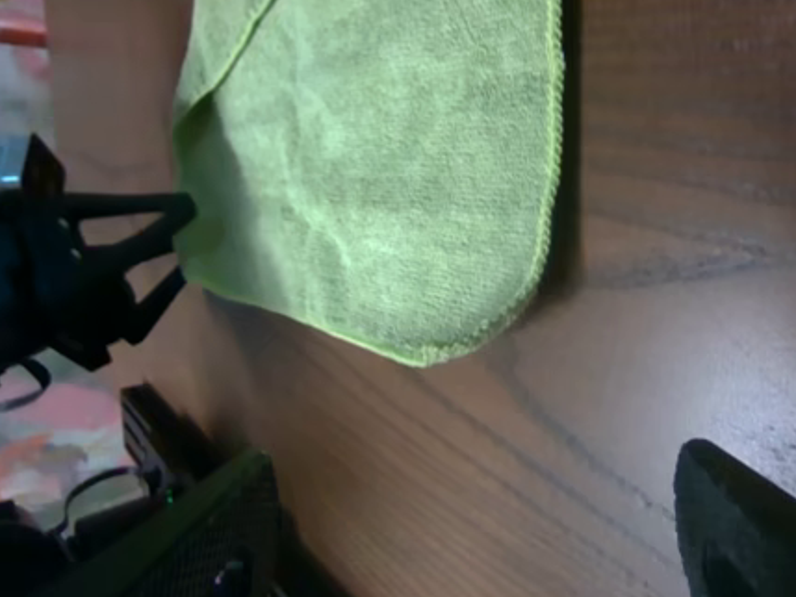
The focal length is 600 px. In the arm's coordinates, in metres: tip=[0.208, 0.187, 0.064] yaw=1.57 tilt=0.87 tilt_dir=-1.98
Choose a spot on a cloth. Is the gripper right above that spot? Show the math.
Cloth: pixel (368, 130)
Going straight down, the gripper lands at: (700, 385)
Gap right in the picture ≈ -0.139 m
Gap up in the picture ≈ 0.072 m
Picture right, in the arm's axes = (cos(yaw), sin(yaw)) = (cos(1.57), sin(1.57)) = (0.001, 1.000)
Picture up, in the arm's axes = (-sin(yaw), cos(yaw)) = (-1.000, 0.001)
Move = gap right · picture right + gap up · picture up = -0.139 · (0.001, 1.000) + 0.072 · (-1.000, 0.001) = (-0.072, -0.139) m
Target = tip + move = (0.208, 0.187) + (-0.072, -0.139) = (0.136, 0.048) m
Distance to move = √((-0.072)² + (-0.139)²) = 0.157 m
Lined up (within 0.02 m)? 0.157 ≥ 0.02, so no
